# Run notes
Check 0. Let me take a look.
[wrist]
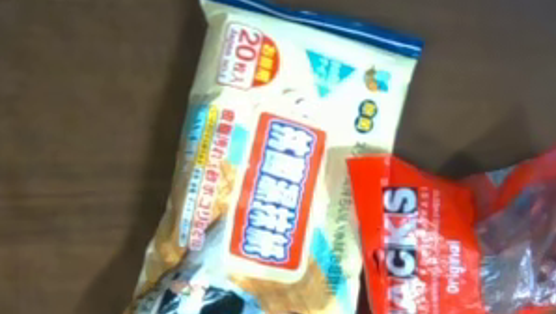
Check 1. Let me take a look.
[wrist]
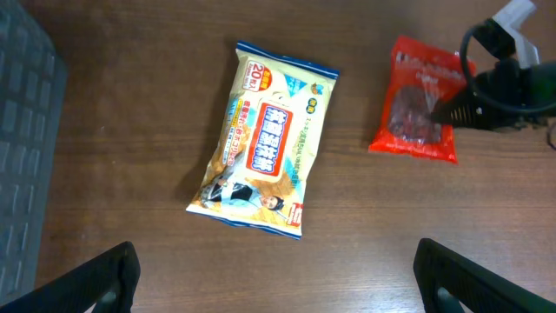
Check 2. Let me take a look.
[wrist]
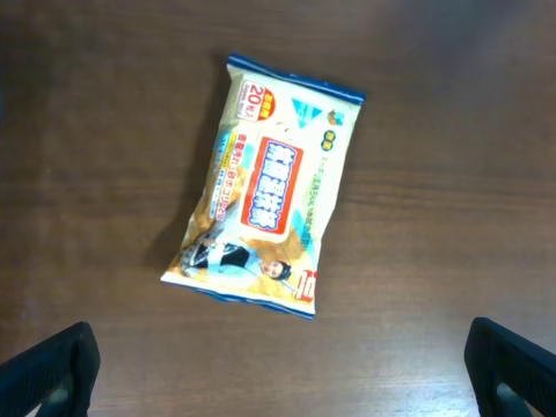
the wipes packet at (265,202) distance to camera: 0.33 m
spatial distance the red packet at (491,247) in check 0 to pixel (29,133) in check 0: 0.28 m
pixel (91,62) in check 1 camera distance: 0.36 m
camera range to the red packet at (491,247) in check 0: 0.34 m
